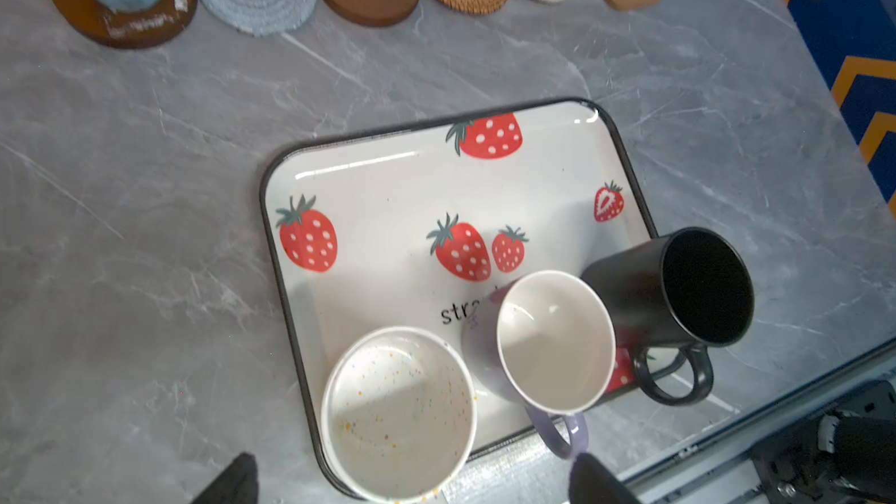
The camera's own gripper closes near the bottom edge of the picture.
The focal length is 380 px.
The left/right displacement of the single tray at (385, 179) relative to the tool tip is 2.3 centimeters left.
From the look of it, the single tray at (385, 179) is 34.5 centimeters from the camera.
